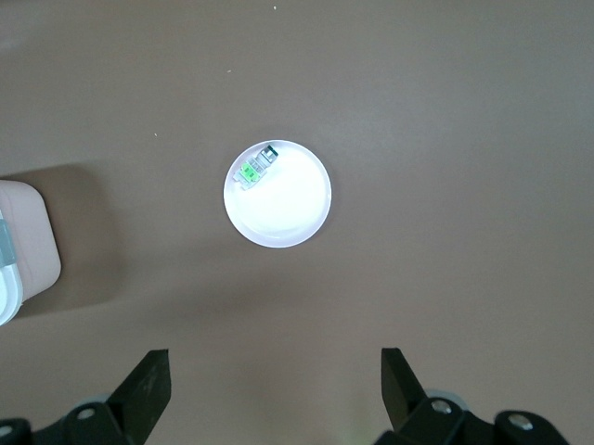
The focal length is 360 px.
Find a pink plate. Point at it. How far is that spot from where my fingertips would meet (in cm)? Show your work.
Where the fingertips would meet: pixel (275, 354), depth ≈ 16.4 cm
Pink plate: pixel (288, 213), depth ≈ 63.6 cm
Forward = object depth − fingertip depth = 63.6 − 16.4 = 47.2 cm
Right of the fingertips ≈ -0.8 cm
Down from the fingertips ≈ -7.8 cm
Distance = √(forward² + right² + down²) = √(47.2² + (-0.8)² + (-7.8)²) = 47.8 cm
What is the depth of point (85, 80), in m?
0.609
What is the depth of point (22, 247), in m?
0.542
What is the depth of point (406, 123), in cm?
61.5
